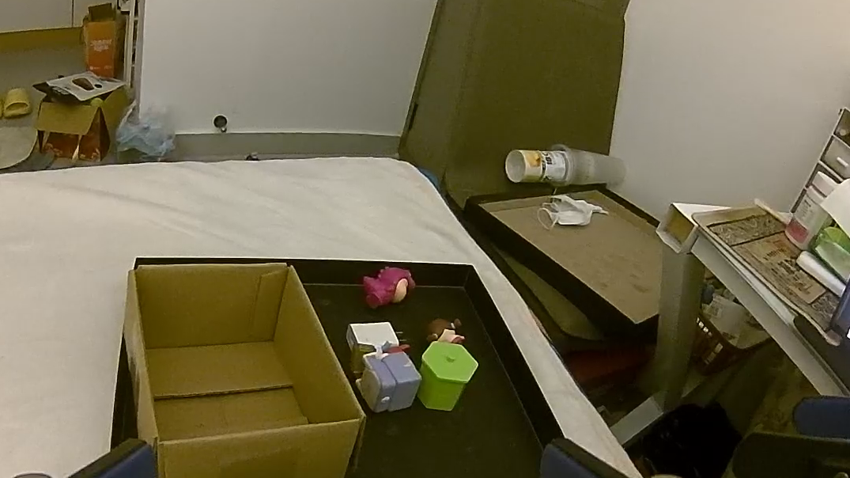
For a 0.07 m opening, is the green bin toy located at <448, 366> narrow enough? Yes.
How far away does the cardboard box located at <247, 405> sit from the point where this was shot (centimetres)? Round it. 52 cm or so.
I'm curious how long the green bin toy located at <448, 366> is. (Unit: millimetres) Around 66 mm long.
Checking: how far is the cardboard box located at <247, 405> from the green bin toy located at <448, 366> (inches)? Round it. roughly 8 in
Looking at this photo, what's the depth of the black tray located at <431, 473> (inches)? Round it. 20 in from the camera.
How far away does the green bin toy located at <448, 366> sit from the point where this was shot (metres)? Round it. Estimated at 0.56 m.
